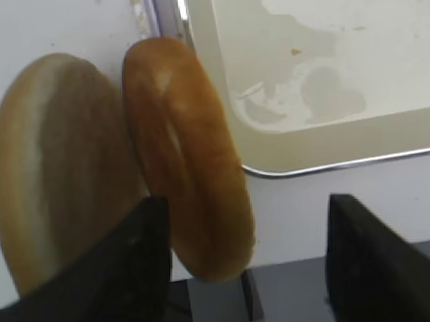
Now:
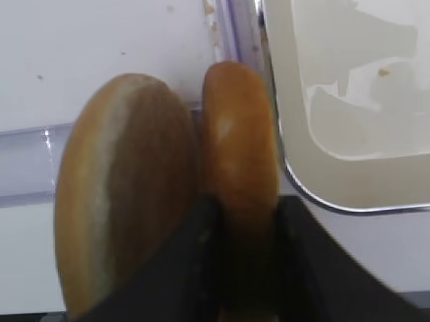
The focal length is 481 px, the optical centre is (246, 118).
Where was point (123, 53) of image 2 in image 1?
[53, 44]
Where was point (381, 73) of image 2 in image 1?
[293, 52]
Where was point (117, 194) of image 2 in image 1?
[49, 149]
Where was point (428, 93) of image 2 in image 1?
[333, 71]
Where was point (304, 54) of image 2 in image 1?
[223, 40]
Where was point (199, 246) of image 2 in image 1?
on the gripper
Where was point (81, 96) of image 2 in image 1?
hidden
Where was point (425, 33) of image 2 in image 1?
[326, 19]
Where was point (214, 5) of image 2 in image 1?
out of view
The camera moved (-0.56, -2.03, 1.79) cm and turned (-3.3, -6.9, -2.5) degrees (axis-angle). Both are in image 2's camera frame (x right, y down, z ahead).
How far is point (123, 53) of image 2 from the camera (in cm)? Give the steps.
Match in image 1: (53, 44)
Lens distortion: small
Without the rotation = (53, 44) rotated by (3.3, 6.9, 2.5) degrees = (120, 12)
Shift in y = 12 - 53 = -41 px
Pixels from centre = 12 - 118 = -106 px
Depth = (focal length * move down - pixels from centre * move ahead) / shift = (481 * (-2.03) - (-106) * 1.79) / (-41) = (-976.43 - (-189.74)) / (-41) = -786.69 / (-41) = 19.2 cm
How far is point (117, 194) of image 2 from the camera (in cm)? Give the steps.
Match in image 1: (49, 149)
Lens distortion: small
Without the rotation = (49, 149) rotated by (3.3, 6.9, 2.5) degrees = (113, 114)
Shift in y = 114 - 194 = -80 px
Pixels from centre = 114 - 118 = -4 px
Depth = (focal length * move down - pixels from centre * move ahead) / shift = (481 * (-2.03) - (-4) * 1.79) / (-80) = (-976.43 - (-7.16)) / (-80) = -969.27 / (-80) = 12.1 cm
